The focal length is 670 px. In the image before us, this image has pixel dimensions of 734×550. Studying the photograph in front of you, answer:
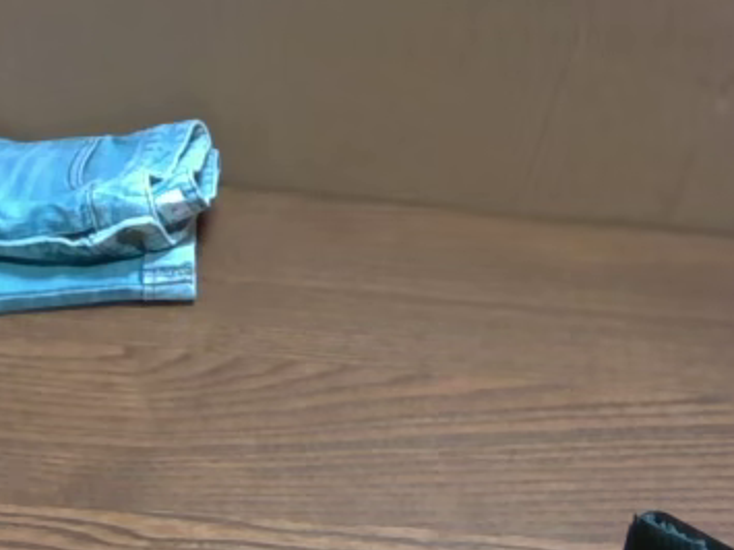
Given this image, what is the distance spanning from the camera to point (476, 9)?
1.784 feet

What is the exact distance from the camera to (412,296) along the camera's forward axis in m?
0.492

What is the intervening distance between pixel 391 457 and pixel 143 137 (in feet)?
1.128

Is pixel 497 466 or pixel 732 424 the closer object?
pixel 497 466

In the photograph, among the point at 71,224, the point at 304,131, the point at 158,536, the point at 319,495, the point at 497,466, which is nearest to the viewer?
the point at 158,536

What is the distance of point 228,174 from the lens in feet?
2.012

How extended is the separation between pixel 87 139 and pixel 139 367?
0.874 ft

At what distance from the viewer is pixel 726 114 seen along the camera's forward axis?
61.1 centimetres

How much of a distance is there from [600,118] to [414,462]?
38.9 cm

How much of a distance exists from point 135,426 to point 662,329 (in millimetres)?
374

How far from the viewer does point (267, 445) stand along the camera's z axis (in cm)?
34.0

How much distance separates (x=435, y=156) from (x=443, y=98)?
0.174ft

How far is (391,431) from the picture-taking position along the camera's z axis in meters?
0.364

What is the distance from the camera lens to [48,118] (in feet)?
1.884

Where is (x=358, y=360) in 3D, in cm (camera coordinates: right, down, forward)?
(-0.6, 5.3, 41.4)

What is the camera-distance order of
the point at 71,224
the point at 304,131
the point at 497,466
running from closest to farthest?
the point at 497,466, the point at 71,224, the point at 304,131

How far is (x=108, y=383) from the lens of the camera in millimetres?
361

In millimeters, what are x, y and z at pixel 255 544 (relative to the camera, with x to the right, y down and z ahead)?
(-49, 118, 286)

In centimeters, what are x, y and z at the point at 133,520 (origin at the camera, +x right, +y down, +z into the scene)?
(-10.4, 10.9, 28.7)

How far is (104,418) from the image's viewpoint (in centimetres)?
33.7

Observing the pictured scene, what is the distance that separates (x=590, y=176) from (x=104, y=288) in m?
0.442

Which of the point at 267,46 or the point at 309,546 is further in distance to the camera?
the point at 267,46

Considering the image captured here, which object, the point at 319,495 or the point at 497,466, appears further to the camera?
the point at 497,466
